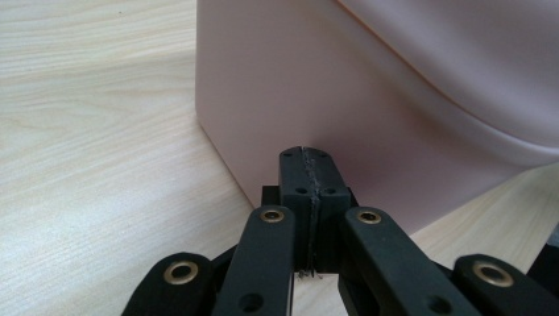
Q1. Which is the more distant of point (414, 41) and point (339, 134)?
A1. point (339, 134)

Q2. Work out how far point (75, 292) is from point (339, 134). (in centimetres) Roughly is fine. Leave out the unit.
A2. 14

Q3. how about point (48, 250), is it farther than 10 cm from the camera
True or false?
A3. True

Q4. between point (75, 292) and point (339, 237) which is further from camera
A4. point (75, 292)

